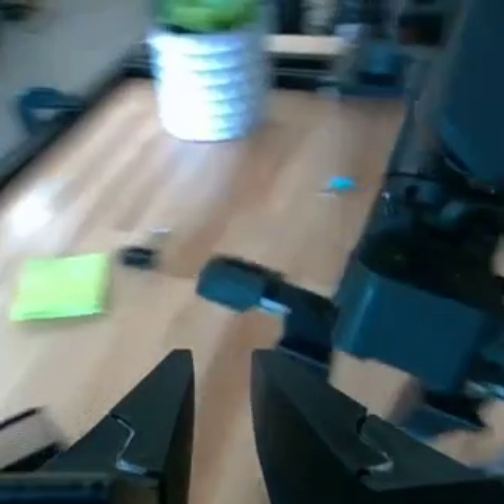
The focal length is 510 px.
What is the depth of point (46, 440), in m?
0.338
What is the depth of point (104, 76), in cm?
75.5
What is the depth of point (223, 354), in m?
0.398
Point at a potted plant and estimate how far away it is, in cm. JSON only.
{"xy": [206, 38], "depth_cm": 53.3}
